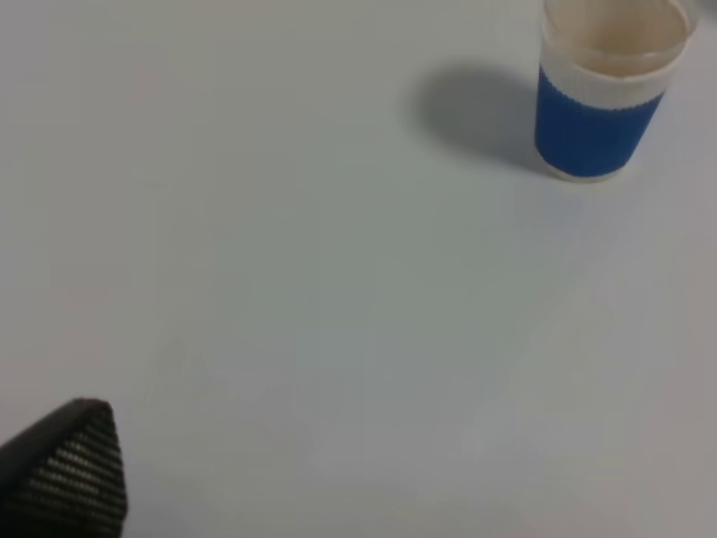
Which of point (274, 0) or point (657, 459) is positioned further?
point (274, 0)

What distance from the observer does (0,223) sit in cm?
42.9

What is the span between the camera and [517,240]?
0.406m

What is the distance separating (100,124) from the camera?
47.0 centimetres

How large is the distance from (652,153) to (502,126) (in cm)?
8.5

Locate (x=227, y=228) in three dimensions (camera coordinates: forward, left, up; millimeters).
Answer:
(419, 70, 22)

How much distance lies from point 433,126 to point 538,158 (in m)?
0.064

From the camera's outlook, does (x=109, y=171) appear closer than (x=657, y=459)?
No

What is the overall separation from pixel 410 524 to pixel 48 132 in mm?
315

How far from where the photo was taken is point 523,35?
49.8 cm

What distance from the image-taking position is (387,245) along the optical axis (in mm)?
408

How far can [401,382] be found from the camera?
356 mm

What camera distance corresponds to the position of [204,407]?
353 mm

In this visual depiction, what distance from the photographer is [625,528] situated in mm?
309

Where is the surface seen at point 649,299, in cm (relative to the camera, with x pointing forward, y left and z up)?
(37.9, -14.2, -1.5)

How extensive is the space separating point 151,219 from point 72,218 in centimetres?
4.3

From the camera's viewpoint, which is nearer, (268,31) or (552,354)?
(552,354)

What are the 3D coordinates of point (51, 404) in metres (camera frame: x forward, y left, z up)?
(0.358, 0.138, -0.061)

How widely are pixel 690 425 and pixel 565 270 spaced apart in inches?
3.76

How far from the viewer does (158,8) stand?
20.75 inches

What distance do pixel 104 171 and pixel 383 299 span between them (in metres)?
0.183
